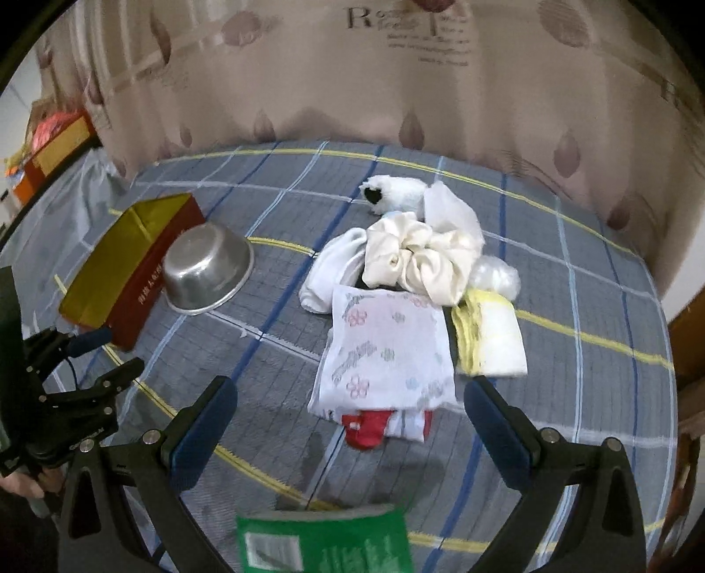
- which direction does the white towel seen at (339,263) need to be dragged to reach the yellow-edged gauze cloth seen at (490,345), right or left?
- right
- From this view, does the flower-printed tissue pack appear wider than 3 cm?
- yes
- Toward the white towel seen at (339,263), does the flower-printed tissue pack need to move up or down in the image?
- up
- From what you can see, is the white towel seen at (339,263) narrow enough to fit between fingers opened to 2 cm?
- no
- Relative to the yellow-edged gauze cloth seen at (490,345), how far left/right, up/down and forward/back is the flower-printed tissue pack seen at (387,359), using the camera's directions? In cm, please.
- 8.8 cm left; 0.0 cm down; 2.9 cm back
